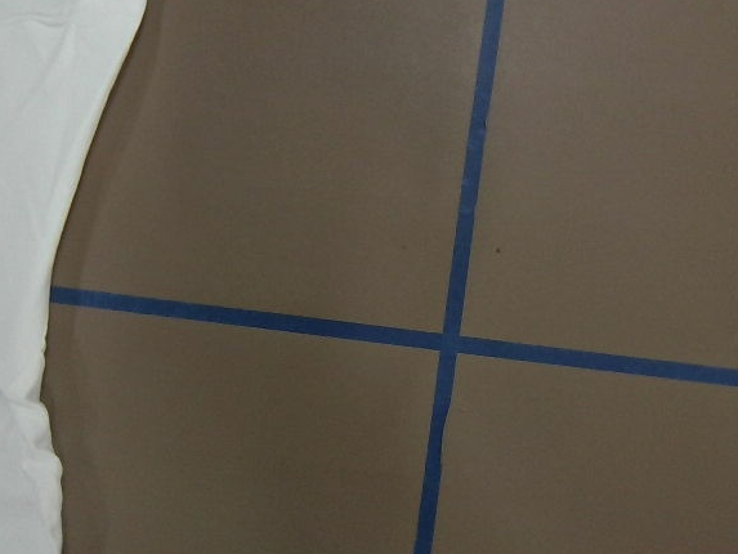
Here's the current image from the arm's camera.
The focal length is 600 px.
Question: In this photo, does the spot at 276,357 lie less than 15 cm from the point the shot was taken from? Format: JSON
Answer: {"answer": false}

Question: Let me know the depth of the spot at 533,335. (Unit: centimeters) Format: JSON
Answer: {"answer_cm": 35}

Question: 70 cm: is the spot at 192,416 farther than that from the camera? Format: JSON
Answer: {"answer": false}

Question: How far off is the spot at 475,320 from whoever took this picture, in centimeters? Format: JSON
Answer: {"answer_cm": 35}

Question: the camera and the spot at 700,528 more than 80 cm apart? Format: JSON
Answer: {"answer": false}

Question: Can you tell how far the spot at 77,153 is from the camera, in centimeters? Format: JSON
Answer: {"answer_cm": 35}

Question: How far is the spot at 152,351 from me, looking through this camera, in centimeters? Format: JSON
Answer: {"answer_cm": 35}

